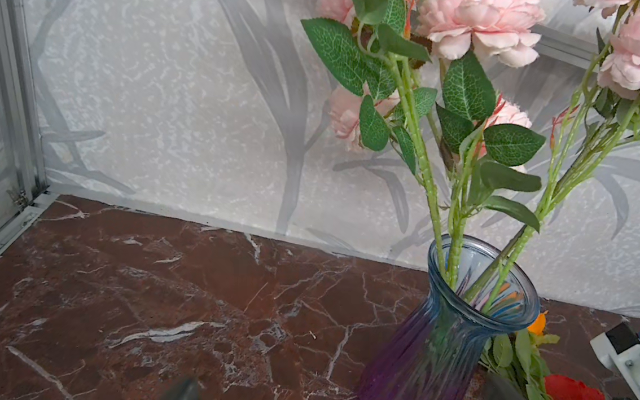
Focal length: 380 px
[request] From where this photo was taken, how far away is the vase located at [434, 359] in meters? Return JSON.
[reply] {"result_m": 0.354}
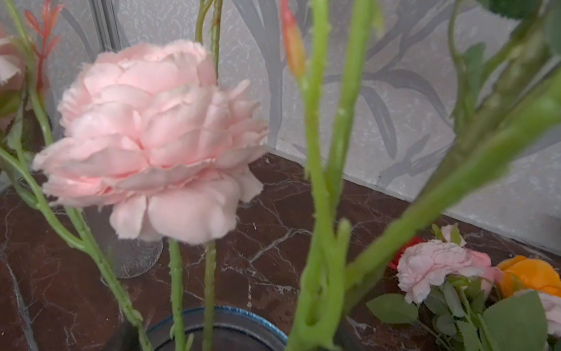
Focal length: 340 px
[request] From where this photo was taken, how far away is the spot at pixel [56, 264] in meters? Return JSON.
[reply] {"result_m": 0.422}
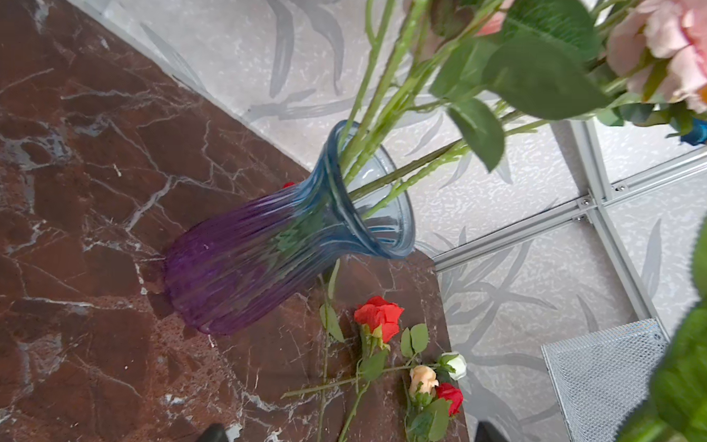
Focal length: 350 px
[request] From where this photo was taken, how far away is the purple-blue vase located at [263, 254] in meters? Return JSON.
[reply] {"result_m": 0.276}
